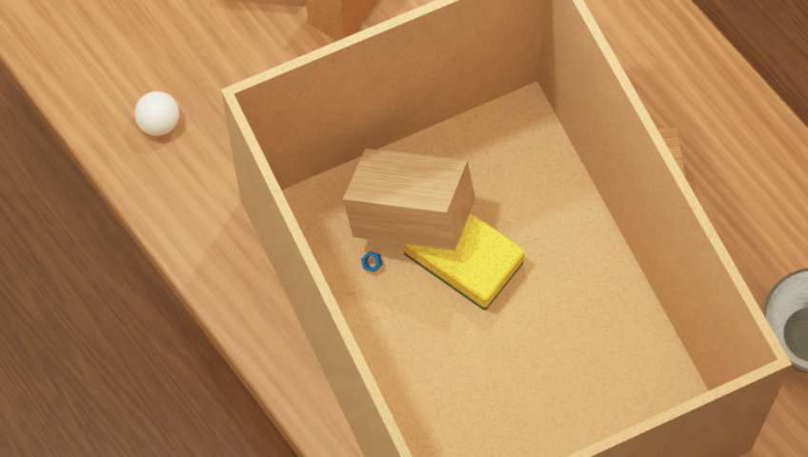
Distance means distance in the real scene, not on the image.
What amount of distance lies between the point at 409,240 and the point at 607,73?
23.7 centimetres

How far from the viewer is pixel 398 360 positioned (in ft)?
6.277

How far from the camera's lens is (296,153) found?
192.5cm

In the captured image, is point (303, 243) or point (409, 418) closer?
point (303, 243)

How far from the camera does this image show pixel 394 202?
188.0cm

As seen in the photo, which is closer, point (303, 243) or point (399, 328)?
point (303, 243)

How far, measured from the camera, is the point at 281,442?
2.756 m

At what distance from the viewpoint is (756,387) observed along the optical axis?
1.696 m

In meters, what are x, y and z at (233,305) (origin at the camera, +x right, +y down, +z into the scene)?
(-0.149, 0.067, 1.937)

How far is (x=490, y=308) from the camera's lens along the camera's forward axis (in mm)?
1932

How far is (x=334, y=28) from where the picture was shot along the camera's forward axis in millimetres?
2018

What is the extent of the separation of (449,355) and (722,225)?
274mm

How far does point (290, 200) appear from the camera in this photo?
1.973 meters

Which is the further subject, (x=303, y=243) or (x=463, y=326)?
(x=463, y=326)

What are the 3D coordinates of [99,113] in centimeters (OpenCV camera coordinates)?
(-27.7, -10.4, 201.1)

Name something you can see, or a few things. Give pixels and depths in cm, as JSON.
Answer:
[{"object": "nut", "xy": [367, 265], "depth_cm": 194.2}, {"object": "ball", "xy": [156, 113], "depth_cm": 196.9}]

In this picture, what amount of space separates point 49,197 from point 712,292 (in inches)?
52.22

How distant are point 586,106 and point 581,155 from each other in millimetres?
91
